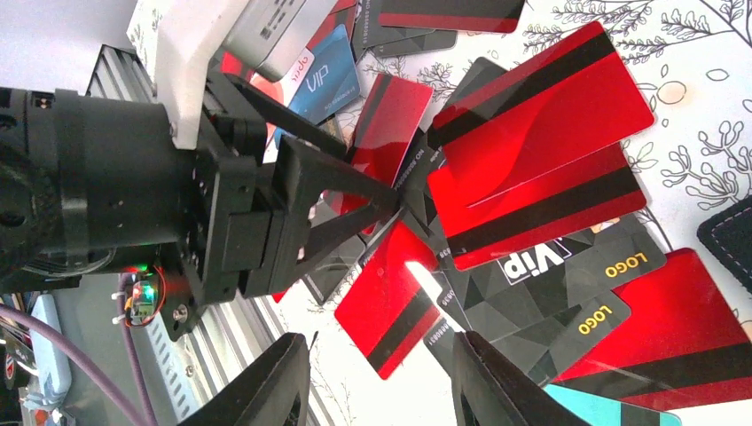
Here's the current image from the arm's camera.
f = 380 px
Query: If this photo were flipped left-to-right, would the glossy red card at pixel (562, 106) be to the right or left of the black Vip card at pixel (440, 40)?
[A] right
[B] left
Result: [B]
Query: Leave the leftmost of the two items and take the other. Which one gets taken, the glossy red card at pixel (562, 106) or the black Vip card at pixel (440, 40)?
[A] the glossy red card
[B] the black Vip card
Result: [A]
